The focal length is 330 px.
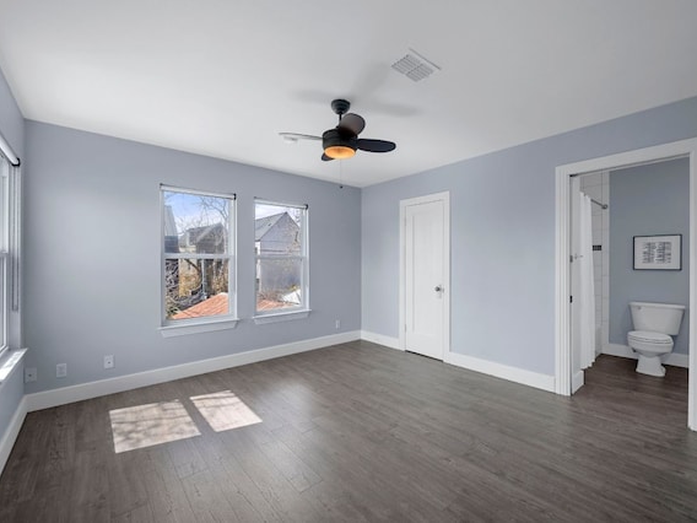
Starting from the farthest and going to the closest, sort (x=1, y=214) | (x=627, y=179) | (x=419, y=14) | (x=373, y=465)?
1. (x=627, y=179)
2. (x=1, y=214)
3. (x=373, y=465)
4. (x=419, y=14)

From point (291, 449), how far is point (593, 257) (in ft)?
16.3

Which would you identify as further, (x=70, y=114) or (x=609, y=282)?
(x=609, y=282)

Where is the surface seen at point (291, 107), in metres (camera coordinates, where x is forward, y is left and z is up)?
(2.76, 0.48, 1.29)

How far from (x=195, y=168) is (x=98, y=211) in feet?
3.63

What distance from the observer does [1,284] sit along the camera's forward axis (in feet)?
8.53

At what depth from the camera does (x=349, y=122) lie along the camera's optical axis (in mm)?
2438

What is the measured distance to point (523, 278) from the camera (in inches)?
143

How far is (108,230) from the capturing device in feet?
11.1

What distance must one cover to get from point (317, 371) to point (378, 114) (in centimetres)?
296

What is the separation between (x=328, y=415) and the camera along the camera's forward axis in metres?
2.91

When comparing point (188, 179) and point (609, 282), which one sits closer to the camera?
point (188, 179)

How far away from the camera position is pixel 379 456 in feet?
7.54

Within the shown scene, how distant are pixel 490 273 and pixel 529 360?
1.04 metres

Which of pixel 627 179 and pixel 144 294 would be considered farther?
pixel 627 179

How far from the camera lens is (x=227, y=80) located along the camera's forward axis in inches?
93.6

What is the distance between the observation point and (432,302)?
15.2ft

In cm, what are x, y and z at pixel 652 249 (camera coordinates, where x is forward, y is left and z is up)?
(438, -408, 16)

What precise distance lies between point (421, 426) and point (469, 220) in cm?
255

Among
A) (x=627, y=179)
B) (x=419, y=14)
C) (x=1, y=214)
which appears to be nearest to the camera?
(x=419, y=14)

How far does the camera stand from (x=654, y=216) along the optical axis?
4382 mm

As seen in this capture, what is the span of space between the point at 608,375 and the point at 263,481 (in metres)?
4.02

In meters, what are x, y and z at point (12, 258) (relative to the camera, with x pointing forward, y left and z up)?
(2.82, 2.86, 0.03)
